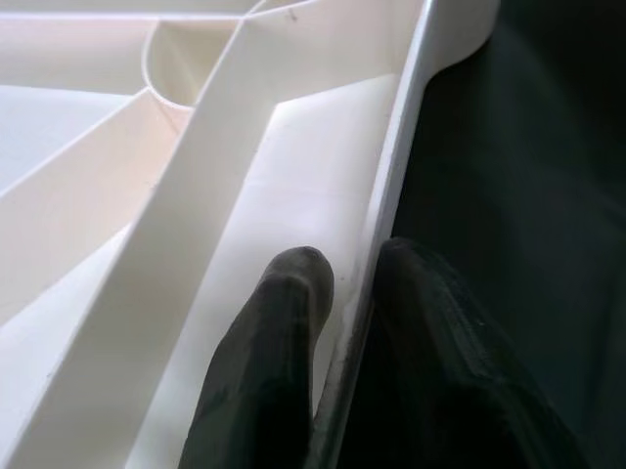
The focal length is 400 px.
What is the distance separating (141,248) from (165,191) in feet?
0.069

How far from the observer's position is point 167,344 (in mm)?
127

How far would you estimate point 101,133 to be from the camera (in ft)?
0.476

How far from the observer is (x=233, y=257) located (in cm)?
14.5

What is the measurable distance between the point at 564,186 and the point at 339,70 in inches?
3.87

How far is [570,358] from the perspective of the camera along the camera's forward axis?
0.324ft

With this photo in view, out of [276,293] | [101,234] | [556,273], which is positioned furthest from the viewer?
[101,234]

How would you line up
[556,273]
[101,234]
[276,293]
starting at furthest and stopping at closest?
[101,234]
[556,273]
[276,293]

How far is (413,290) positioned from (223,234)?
95 millimetres

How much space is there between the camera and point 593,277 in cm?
10.9

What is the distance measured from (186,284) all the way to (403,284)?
8.4 centimetres

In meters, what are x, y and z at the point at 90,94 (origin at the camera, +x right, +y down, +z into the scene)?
(-0.117, -0.072, 0.199)

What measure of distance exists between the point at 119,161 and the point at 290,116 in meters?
0.073

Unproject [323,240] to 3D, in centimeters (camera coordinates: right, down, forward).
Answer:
(0.2, 0.3, 13.8)

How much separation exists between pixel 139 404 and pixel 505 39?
0.636ft

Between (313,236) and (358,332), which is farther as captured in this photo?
(313,236)

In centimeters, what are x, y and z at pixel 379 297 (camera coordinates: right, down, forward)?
(1.3, 1.4, 8.7)

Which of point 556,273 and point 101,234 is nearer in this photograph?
point 556,273

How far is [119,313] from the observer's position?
0.107 meters

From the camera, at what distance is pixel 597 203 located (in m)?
0.120

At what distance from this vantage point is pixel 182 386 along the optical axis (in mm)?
123

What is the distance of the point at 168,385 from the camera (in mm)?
124

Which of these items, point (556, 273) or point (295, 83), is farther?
point (295, 83)
